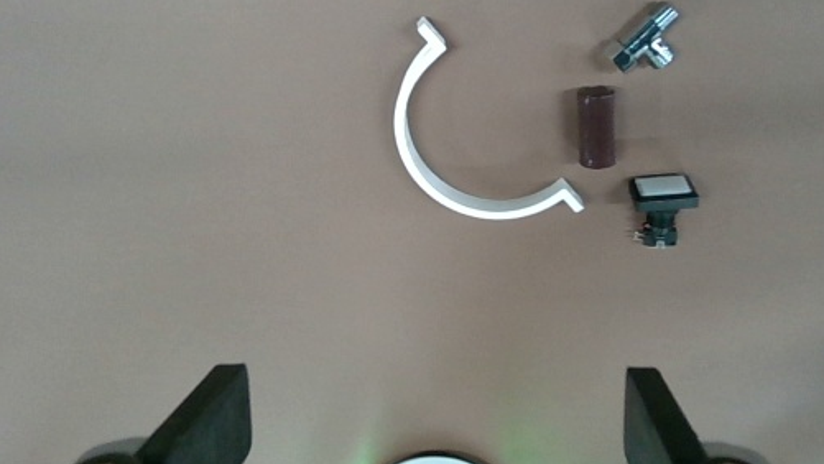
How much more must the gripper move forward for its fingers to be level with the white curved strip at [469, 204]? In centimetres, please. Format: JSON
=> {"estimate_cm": 37}
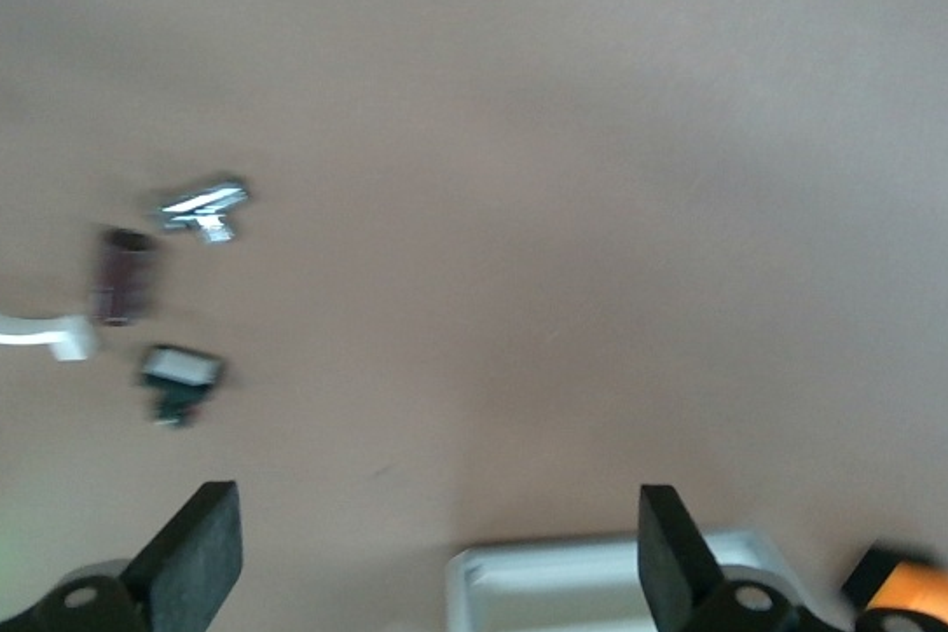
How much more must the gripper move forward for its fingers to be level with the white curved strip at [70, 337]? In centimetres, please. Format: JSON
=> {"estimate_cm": 30}
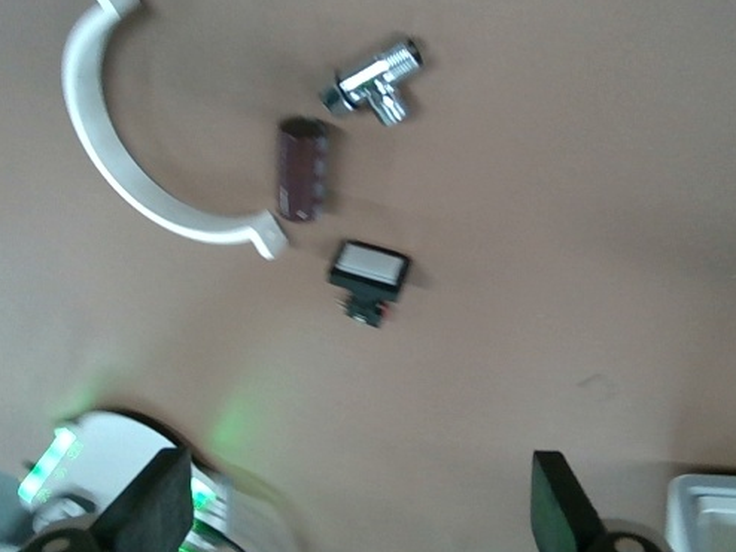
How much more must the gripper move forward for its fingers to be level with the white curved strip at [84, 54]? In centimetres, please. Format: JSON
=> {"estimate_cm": 20}
